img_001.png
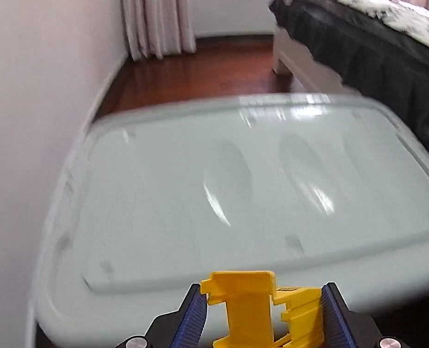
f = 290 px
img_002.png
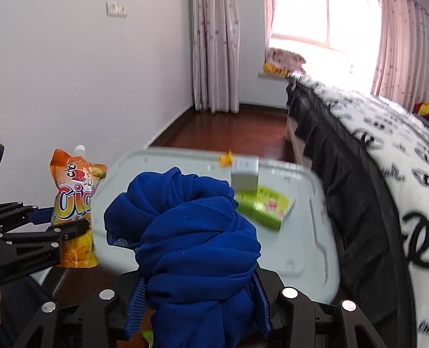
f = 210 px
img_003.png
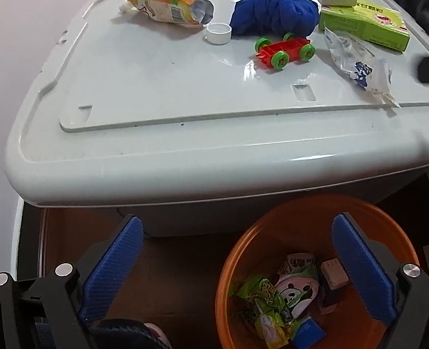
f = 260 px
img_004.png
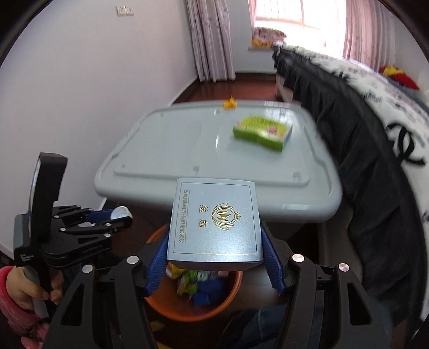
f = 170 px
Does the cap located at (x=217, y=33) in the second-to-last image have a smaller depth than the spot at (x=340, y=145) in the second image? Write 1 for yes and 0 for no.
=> 1
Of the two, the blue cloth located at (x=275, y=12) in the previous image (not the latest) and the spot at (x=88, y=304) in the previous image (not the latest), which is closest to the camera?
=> The spot at (x=88, y=304) in the previous image (not the latest)
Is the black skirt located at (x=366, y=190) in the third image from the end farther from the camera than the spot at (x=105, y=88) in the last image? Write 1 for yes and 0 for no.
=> 0
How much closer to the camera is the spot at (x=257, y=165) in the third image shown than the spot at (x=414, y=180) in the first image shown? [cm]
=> 19.0 cm
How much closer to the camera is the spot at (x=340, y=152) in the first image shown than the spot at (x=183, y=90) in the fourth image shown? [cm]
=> 104.8 cm
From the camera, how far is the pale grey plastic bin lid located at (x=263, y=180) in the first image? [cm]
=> 40.3 cm
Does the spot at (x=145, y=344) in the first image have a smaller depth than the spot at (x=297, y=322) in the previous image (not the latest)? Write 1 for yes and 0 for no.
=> 1
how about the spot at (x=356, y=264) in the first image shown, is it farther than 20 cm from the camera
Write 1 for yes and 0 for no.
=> 1
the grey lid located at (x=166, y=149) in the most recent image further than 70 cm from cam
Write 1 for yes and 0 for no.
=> 0
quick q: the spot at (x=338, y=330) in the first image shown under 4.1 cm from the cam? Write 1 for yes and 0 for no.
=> 0
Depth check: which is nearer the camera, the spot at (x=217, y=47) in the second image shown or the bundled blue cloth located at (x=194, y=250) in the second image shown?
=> The bundled blue cloth located at (x=194, y=250) in the second image shown
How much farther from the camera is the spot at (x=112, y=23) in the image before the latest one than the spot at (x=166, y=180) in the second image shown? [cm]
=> 21.4 cm
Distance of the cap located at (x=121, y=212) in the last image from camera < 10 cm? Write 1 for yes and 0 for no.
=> 0
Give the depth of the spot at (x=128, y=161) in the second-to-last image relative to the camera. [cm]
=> 20.0 cm
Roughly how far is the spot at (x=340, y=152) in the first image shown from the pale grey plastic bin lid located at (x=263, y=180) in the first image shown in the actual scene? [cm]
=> 15.4 cm
